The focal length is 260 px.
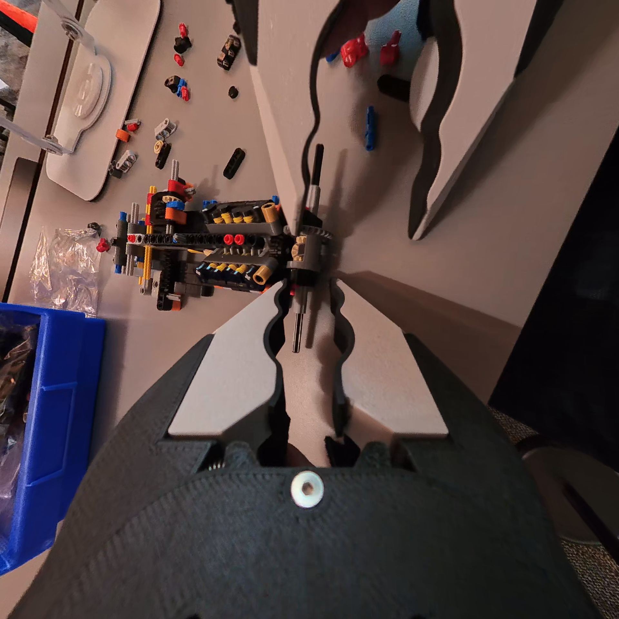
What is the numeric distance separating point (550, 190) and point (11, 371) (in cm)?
38.8

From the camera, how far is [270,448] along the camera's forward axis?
162 millimetres

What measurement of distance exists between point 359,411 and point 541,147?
0.142 meters

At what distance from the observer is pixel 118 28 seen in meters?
0.292

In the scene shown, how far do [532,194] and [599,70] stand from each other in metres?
0.054

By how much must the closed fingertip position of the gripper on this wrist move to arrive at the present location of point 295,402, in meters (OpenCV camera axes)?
(-0.009, 0.073, 0.009)

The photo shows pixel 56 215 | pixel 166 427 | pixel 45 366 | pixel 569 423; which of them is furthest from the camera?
pixel 56 215

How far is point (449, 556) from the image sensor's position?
41 millimetres

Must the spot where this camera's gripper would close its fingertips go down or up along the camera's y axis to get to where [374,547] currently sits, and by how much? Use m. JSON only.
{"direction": "down", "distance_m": 0.054}

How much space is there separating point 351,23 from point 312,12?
0.043m

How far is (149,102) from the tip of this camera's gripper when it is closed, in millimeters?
272

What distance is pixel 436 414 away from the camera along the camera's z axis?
67 mm

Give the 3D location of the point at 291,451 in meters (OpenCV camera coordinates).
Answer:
(-0.011, 0.087, 0.159)

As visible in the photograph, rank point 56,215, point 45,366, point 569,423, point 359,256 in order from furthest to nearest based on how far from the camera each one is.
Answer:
point 56,215
point 45,366
point 569,423
point 359,256

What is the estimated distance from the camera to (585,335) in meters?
0.168

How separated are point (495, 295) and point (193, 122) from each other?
0.872ft

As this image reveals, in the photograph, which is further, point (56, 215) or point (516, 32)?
point (56, 215)

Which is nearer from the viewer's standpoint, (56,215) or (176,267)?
(176,267)

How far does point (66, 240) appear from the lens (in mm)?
298

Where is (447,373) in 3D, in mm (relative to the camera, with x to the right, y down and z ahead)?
(42, 19, 79)

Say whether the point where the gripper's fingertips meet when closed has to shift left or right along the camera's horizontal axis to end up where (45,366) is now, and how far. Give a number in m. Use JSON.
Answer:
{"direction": "left", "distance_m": 0.212}

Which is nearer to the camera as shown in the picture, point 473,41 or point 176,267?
point 473,41

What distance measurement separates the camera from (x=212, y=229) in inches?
6.57

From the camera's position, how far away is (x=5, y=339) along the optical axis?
227mm

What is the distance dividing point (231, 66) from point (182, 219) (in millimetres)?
133

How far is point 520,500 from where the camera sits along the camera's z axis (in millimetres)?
51

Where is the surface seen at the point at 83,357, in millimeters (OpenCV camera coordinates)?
(-208, 44, 238)
